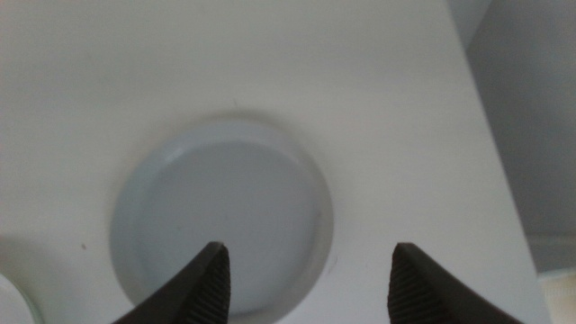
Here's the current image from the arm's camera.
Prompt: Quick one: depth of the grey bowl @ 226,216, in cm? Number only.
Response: 35.7

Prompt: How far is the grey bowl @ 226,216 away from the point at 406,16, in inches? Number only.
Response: 10.6

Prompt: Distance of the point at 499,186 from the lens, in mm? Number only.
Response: 346

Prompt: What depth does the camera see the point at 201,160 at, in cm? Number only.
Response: 37.7

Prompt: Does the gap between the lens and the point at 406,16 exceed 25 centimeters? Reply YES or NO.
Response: YES

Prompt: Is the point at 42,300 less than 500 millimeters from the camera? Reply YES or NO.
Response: YES

